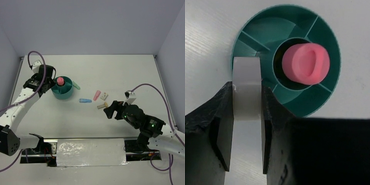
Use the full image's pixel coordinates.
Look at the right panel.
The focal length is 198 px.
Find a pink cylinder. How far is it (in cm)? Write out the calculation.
Position in the image: (306, 64)
Edge pixels: (281, 64), (329, 64)
Size in pixels = 329 - 281 = 48 px
Physical size ≈ 4.9 cm
Depth = focal length * physical size / size in pixels = 198 * 4.9 / 48 = 20.2 cm
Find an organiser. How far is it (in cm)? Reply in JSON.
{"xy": [329, 45], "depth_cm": 27.7}
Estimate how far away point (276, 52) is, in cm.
22.6
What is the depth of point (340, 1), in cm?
36.7
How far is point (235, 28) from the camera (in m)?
0.327
